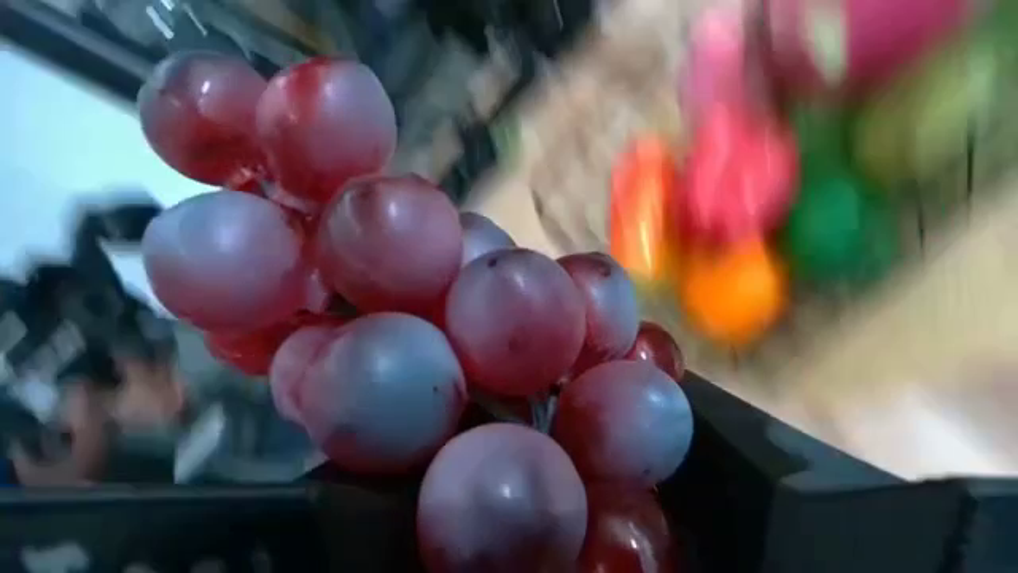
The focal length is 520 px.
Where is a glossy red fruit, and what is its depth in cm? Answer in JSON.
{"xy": [199, 94], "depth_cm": 8.2}
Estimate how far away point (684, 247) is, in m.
0.343
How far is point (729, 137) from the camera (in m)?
0.316
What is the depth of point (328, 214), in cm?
7.7
